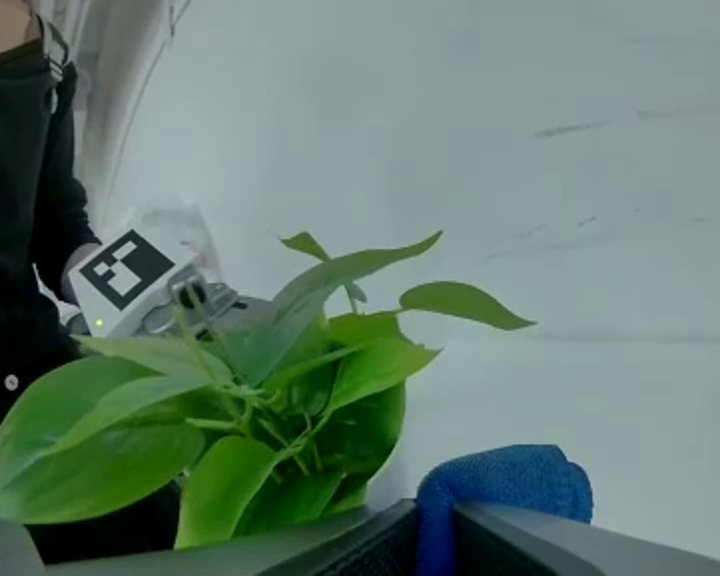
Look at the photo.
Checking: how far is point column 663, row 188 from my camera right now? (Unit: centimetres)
24 centimetres
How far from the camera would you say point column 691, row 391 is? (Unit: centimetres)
22 centimetres
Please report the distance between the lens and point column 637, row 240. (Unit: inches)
11 inches
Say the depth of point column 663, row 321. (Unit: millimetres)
253 millimetres
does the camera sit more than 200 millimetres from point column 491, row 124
yes
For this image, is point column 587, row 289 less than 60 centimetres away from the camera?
yes
